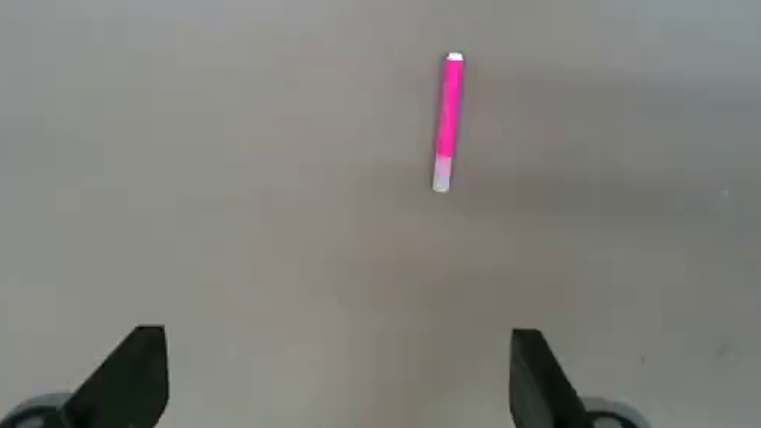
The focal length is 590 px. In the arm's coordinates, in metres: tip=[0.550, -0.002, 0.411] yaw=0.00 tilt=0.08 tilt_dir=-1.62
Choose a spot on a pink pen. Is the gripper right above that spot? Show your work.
Pink pen: pixel (448, 121)
Where the gripper would land: (373, 111)
Gap right in the picture ~ 0.070 m
Gap up in the picture ~ -0.008 m
Picture right, in the arm's axes = (cos(yaw), sin(yaw)) = (cos(0.00), sin(0.00)) = (1.000, 0.000)
Picture up, in the arm's axes = (-sin(yaw), cos(yaw)) = (0.000, 1.000)
Move = gap right * picture right + gap up * picture up = 0.070 * (1.000, 0.000) + (-0.008) * (0.000, 1.000) = (0.070, -0.008) m
Target = tip + move = (0.550, -0.002) + (0.070, -0.008) = (0.620, -0.010) m
Length of the move = sqrt(0.070**2 + (-0.008)**2) = 0.070 m
Lined up (within 0.02 m)? 0.070 >= 0.02, so no
